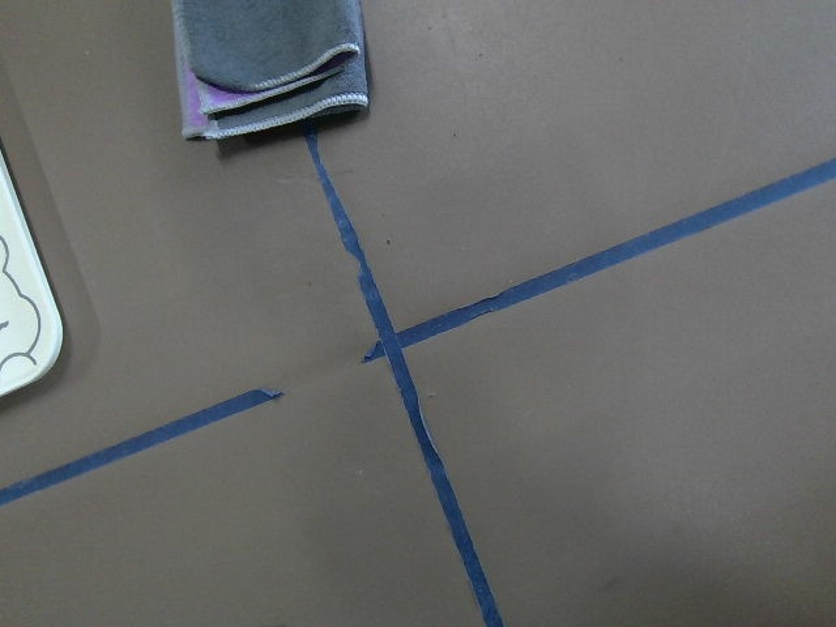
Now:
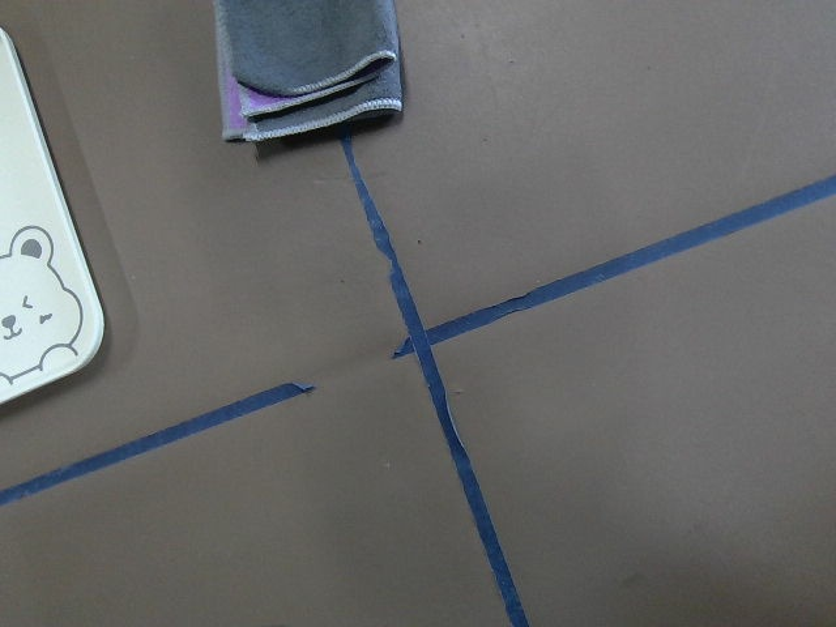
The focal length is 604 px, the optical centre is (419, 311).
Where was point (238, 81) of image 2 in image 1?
[197, 77]
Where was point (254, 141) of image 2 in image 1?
[214, 139]
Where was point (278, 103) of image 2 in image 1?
[239, 100]
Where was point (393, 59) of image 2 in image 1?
[357, 52]
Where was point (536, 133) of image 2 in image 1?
[506, 128]
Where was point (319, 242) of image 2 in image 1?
[285, 243]
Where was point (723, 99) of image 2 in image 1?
[696, 91]
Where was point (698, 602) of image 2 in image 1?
[677, 606]
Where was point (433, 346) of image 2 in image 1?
[404, 349]
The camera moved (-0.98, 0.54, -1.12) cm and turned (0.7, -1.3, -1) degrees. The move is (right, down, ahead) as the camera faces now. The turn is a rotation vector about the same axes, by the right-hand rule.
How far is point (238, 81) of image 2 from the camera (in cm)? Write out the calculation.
In image 1: (197, 77)
Lens distortion: small
With the camera's turn undone = (197, 77) rotated by (-0.7, 1.3, 1) degrees = (217, 84)
Disparity in x = 217 - 238 = -21 px
Pixels from centre = 217 - 419 = -202 px
Depth = (focal length * move right - pixels from centre * move ahead) / disparity = (604 * (-0.98) - (-202) * (-1.12)) / (-21) = (-591.92 - 226.24) / (-21) = -818.16 / (-21) = 39.0 cm
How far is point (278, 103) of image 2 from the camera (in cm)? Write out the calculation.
In image 1: (239, 100)
Lens distortion: small
With the camera's turn undone = (239, 100) rotated by (-0.7, 1.3, 1) degrees = (258, 107)
Disparity in x = 258 - 278 = -20 px
Pixels from centre = 258 - 419 = -161 px
Depth = (focal length * move right - pixels from centre * move ahead) / disparity = (604 * (-0.98) - (-161) * (-1.12)) / (-20) = (-591.92 - 180.32) / (-20) = -772.24 / (-20) = 38.6 cm
